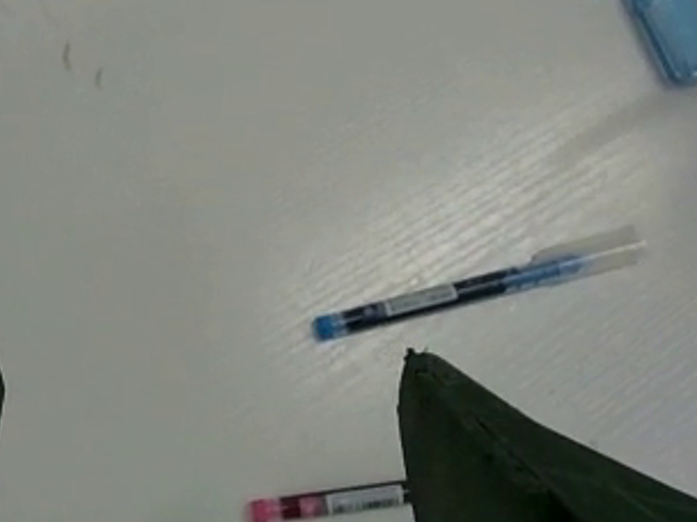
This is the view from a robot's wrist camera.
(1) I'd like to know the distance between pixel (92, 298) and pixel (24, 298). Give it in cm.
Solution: 2.8 centimetres
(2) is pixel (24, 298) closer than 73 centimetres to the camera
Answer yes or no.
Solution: yes
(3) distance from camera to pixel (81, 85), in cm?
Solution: 37.1 centimetres
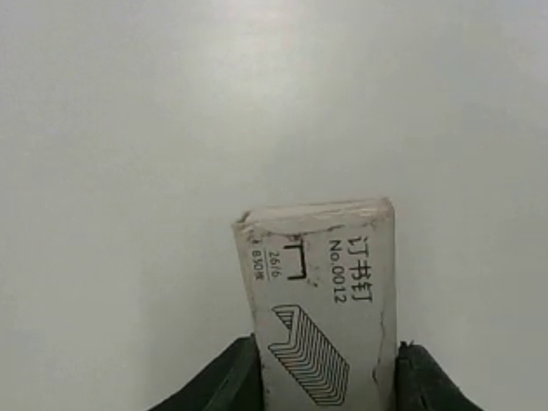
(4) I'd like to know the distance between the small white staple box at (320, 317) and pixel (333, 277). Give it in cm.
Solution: 0.9 centimetres
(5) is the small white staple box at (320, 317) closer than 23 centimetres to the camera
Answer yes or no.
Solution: yes
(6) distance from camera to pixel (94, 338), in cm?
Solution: 19.8 centimetres
